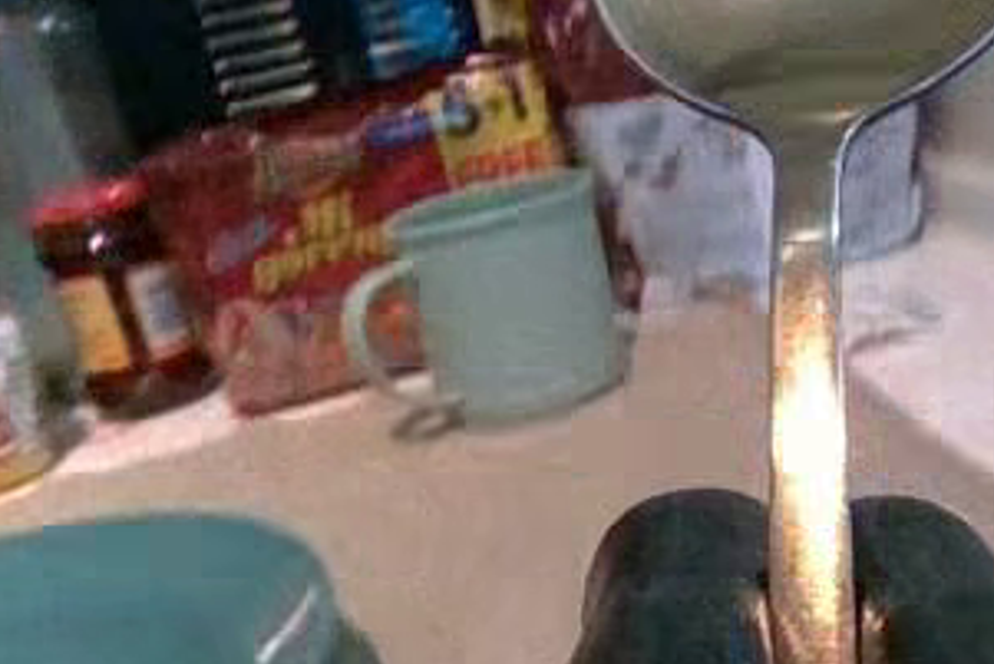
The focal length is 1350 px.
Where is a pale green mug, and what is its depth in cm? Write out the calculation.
Location: (497, 302)
Edges: (343, 334), (609, 282)
Apparent size = sqrt((609 - 343)^2 + (334 - 282)^2) = 271 px
Actual size: about 9.8 cm
Distance = focal length * actual size / apparent size = 1350 * 9.8 / 271 = 48.8 cm
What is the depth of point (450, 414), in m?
0.51
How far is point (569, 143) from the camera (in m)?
0.58
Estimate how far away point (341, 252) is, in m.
0.56
